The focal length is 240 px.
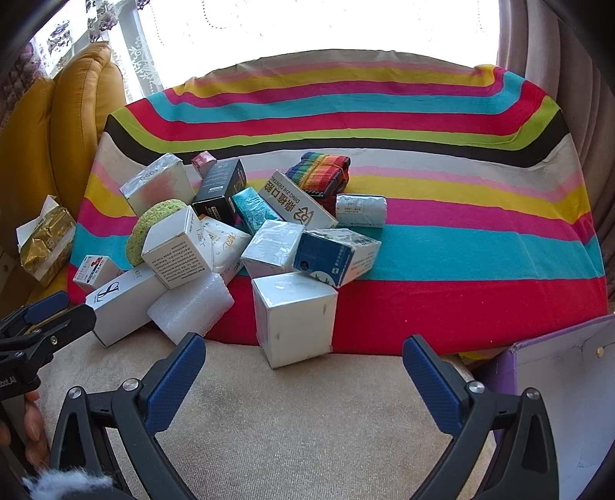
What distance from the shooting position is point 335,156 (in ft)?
0.793

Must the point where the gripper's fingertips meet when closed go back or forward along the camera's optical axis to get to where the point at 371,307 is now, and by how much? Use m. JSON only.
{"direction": "forward", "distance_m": 0.041}

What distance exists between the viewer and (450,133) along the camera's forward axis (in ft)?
1.067

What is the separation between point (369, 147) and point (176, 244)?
307 millimetres

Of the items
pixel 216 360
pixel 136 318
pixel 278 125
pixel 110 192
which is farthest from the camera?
pixel 278 125

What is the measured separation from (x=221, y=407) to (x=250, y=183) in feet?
0.875

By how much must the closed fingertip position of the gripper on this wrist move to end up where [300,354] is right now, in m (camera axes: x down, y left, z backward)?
(0.015, 0.002, -0.004)

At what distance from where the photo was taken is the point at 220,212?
23.1 centimetres

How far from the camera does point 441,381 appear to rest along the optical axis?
2.66 inches

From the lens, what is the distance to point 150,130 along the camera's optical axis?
1.232 ft

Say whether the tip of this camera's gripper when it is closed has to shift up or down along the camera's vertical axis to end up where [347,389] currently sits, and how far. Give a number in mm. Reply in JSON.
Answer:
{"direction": "down", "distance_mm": 29}

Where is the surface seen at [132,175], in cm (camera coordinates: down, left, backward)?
(-17.4, 32.8, -34.3)

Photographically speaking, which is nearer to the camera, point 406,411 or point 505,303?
point 406,411

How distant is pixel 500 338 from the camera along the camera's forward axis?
5.26 inches

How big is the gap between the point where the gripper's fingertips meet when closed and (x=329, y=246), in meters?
0.050

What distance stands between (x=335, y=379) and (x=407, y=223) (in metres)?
0.165

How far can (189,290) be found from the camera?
0.155 metres

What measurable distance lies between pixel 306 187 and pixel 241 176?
0.332 ft

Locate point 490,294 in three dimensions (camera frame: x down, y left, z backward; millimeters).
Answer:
(24, -161, -156)

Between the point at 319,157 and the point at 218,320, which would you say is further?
the point at 319,157

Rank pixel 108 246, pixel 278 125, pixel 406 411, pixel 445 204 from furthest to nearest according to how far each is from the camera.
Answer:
pixel 278 125 > pixel 108 246 > pixel 445 204 > pixel 406 411

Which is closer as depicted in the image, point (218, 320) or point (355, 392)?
point (355, 392)

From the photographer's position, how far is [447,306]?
0.522 ft

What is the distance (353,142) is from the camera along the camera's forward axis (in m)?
0.333

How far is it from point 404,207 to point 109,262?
32.8 cm

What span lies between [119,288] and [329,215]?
7.36 inches

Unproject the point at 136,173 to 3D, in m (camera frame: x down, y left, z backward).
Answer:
(-0.179, 0.321, -0.349)
